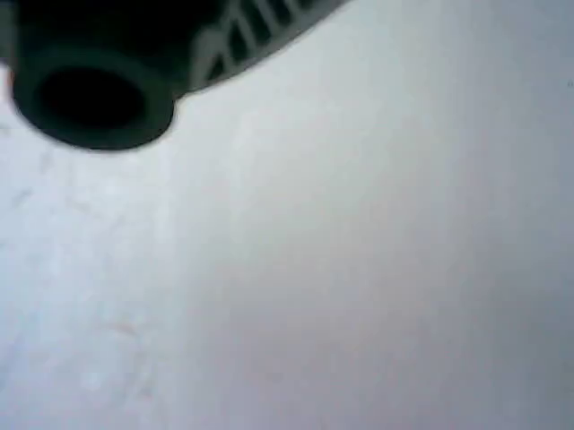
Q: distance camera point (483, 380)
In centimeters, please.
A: 22.6 centimeters
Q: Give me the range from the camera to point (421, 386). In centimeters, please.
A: 22.7 centimeters
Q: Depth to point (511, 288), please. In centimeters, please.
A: 22.4 centimeters
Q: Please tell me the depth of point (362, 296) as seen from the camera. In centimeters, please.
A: 22.6 centimeters
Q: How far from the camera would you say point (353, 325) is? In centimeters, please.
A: 22.7 centimeters
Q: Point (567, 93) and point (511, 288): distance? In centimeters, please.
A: 10.9 centimeters
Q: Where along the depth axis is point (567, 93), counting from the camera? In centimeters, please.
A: 21.8 centimeters
